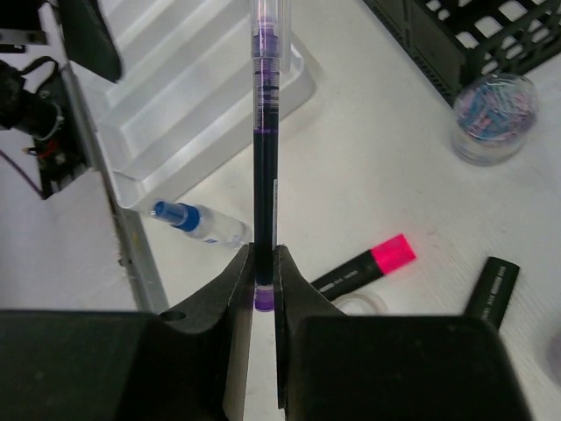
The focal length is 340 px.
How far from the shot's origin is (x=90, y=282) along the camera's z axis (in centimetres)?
45.7

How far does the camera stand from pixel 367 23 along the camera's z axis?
38.2 cm

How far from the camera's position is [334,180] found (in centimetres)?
35.6

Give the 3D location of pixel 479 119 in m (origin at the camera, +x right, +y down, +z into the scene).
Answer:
(0.156, -0.076, 0.268)

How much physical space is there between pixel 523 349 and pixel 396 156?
0.631ft

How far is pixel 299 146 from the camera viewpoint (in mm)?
381

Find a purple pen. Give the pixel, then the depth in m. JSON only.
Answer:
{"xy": [265, 132], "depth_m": 0.128}

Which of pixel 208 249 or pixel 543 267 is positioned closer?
pixel 543 267

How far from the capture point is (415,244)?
31.1cm

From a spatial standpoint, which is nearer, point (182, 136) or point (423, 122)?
point (423, 122)

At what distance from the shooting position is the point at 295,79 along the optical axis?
1.155ft

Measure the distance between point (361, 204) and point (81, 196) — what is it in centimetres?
40.9

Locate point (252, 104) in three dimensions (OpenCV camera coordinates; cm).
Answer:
(-3.5, -13.4, 41.5)

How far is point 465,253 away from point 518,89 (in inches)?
5.34

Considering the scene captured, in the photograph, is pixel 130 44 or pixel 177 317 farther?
pixel 130 44

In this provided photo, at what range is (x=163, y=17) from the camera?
0.49 metres

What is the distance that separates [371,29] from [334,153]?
0.489 ft

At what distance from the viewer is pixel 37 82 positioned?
24.43 inches
